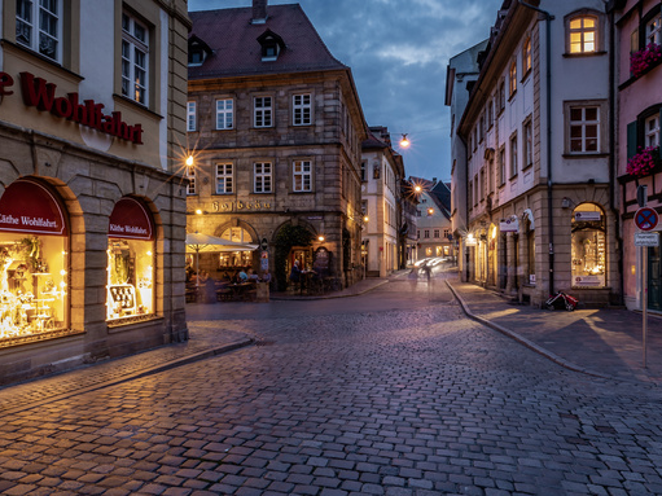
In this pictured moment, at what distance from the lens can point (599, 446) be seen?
17.6 feet

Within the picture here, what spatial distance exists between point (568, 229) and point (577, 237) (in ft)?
1.84

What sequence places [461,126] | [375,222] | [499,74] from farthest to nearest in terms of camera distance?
[375,222] → [461,126] → [499,74]

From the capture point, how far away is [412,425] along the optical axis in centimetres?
599

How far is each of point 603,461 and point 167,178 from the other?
985cm

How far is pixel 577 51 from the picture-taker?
19.7 meters

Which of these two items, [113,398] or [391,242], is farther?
[391,242]

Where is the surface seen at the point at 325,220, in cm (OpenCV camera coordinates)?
(-28, -141, 2991)

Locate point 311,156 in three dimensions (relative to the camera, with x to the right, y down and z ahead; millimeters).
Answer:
(-1019, -4743, 29845)

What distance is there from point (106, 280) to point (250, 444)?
20.8ft

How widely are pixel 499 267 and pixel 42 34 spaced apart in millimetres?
21884

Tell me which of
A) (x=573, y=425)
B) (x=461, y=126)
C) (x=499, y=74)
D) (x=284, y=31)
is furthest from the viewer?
(x=461, y=126)

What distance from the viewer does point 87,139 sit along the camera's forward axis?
9.83m

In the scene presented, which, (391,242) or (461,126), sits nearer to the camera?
(461,126)

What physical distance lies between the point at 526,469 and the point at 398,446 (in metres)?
1.13

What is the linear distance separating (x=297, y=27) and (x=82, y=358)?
2728cm

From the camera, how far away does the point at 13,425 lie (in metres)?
6.04

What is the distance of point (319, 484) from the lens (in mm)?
4386

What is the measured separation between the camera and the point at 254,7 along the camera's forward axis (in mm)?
34323

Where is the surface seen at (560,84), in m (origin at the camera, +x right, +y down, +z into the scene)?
(7.70, -5.49, 19.62)

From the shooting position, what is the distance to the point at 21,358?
8413 mm

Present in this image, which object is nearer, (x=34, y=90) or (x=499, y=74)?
(x=34, y=90)

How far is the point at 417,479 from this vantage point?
4.51 metres
